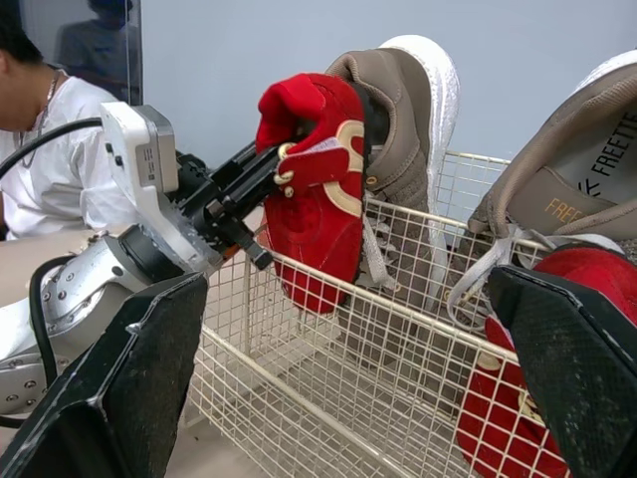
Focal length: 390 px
Prompt: Does the spot at 407,286 appear closer to the camera than the spot at 538,322 in this picture? True or false?
Response: False.

Prompt: Does the spot at 377,180 appear closer to the camera than the spot at 180,394 in this picture? True or false?
Response: False.

Prompt: Does the spot at 610,228 appear closer to the camera than the spot at 523,326 in this picture? True or false?
Response: False.

Prompt: Checking: how far is the spot at 276,170 from my camera right now?
Response: ~21.9 cm.

